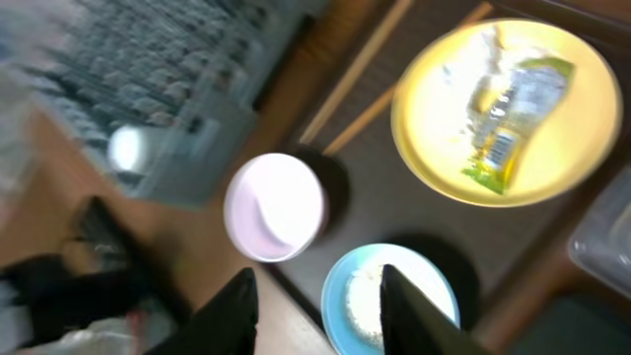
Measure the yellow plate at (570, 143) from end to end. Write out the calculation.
Physical size ≈ 18.1 cm
Opposite edges: (506, 20), (506, 206)
Size in pixels = 206 - 20 = 186 px
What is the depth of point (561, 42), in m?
0.288
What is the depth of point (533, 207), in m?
0.291
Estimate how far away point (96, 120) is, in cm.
52.7
